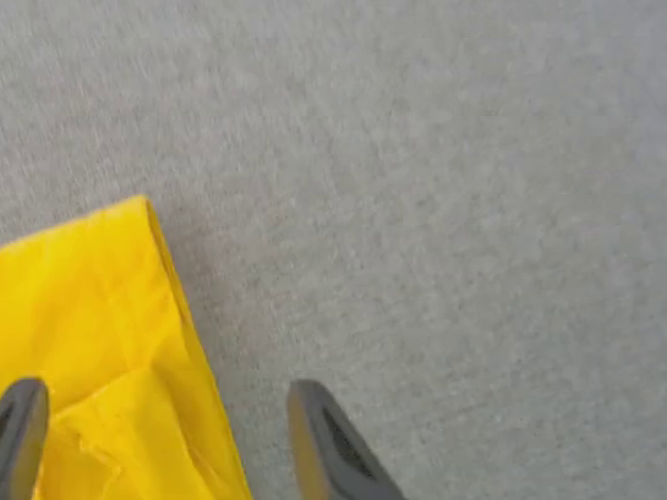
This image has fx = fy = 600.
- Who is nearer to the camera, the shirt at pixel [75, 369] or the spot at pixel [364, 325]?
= shirt at pixel [75, 369]
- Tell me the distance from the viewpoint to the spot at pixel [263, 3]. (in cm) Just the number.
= 20.6
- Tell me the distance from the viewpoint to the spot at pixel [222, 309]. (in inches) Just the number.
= 6.6
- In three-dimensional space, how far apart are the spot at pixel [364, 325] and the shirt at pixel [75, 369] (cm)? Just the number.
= 7.8
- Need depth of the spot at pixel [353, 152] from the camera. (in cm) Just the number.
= 18.8
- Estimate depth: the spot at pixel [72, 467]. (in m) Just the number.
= 0.133
